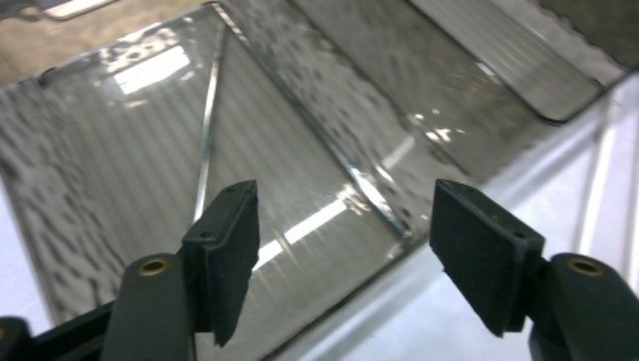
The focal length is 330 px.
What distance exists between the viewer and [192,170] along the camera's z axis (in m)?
0.21

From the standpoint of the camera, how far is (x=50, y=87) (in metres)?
0.24

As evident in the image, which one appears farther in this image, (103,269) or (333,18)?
(333,18)

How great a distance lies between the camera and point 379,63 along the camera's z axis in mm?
226

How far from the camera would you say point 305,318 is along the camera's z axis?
0.581ft

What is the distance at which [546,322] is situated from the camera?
0.202ft

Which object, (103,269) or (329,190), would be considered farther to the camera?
(329,190)

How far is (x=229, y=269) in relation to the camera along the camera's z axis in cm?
7.2

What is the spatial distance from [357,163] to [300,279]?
0.274 feet

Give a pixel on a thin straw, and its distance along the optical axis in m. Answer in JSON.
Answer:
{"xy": [205, 136], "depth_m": 0.222}

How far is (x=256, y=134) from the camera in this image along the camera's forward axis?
0.23 meters

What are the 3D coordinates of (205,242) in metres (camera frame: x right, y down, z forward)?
(-0.024, 0.013, 0.067)

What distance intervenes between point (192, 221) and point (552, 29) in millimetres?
322

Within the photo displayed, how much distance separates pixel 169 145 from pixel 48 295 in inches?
5.02

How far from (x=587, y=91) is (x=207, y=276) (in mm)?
309

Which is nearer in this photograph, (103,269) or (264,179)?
(103,269)

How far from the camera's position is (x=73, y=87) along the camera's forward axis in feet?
0.78

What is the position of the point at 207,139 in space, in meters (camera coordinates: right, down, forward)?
(-0.076, -0.028, 0.221)
